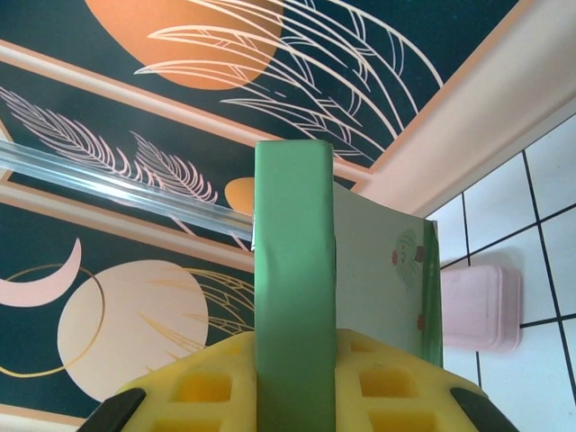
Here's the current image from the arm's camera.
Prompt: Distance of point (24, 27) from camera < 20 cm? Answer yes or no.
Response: no

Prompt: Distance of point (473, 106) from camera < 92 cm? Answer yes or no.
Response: yes

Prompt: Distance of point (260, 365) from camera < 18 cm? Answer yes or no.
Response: yes

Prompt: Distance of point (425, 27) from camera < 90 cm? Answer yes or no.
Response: yes

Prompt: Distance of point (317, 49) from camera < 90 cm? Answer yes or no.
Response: yes

